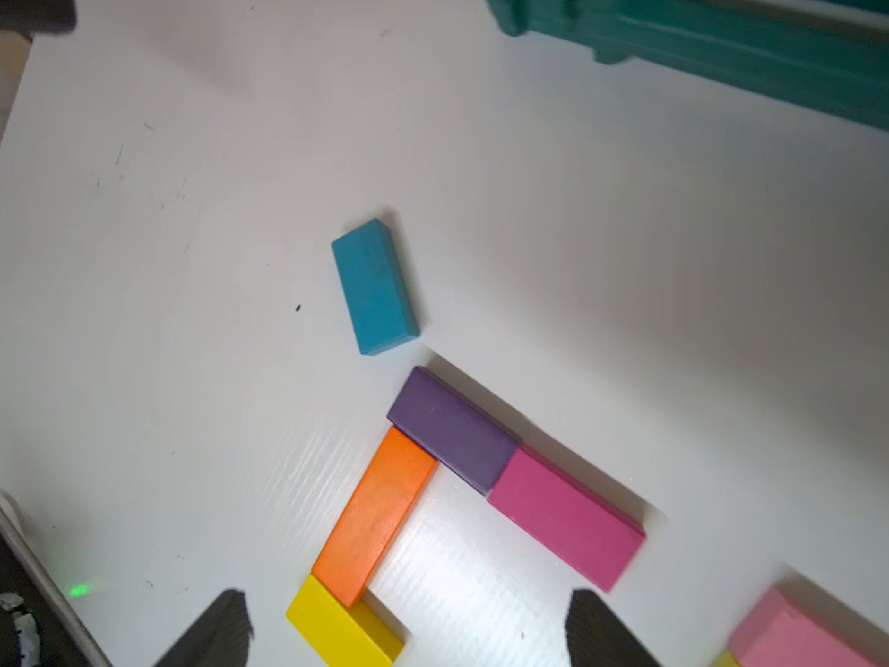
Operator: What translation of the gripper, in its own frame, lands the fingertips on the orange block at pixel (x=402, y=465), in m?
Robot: Right: 0.002 m, down: 0.042 m and forward: 0.108 m
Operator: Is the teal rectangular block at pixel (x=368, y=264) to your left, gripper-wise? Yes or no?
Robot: Yes
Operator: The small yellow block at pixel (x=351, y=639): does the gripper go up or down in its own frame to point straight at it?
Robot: Down
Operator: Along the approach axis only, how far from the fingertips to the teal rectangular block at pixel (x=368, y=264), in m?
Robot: Roughly 0.156 m
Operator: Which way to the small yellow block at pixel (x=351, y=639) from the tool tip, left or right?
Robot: Left
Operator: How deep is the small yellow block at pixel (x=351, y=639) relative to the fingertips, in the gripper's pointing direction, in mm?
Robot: Roughly 79 mm
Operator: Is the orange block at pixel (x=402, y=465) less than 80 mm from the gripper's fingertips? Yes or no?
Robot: No
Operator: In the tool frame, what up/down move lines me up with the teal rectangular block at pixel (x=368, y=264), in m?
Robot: Up: 0.038 m
